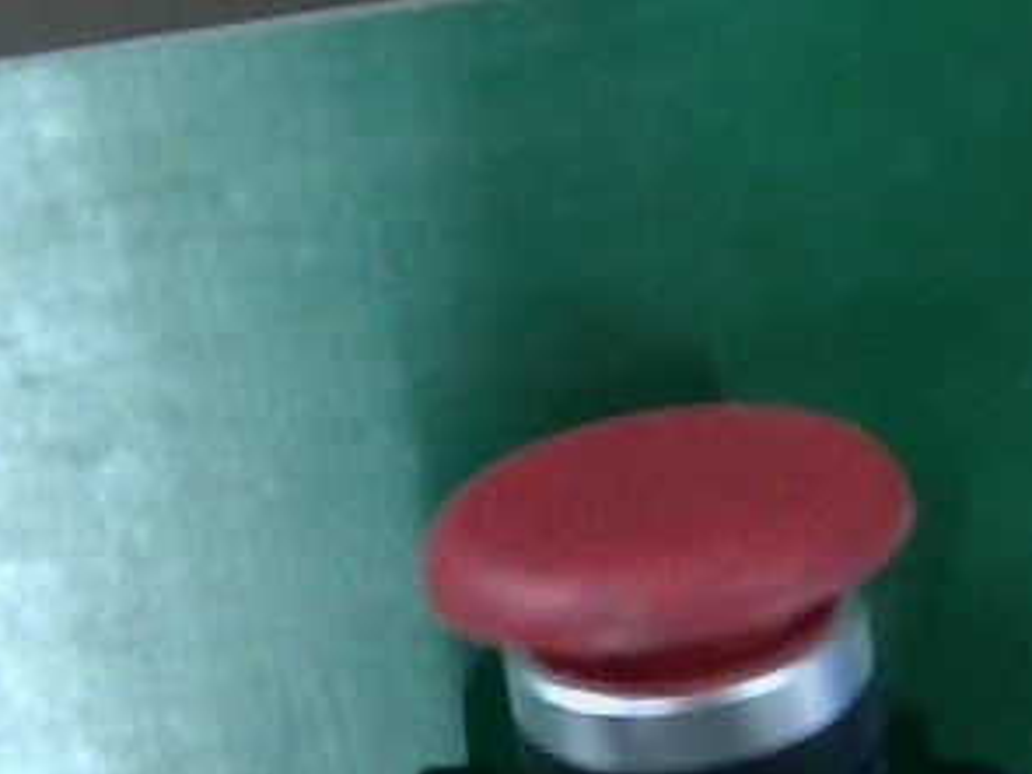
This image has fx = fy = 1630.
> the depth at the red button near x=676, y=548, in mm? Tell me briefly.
Along the camera's viewing axis, the red button near x=676, y=548 is 129 mm out.
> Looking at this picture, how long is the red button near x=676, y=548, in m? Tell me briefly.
Taking its longest dimension, the red button near x=676, y=548 measures about 0.041 m.
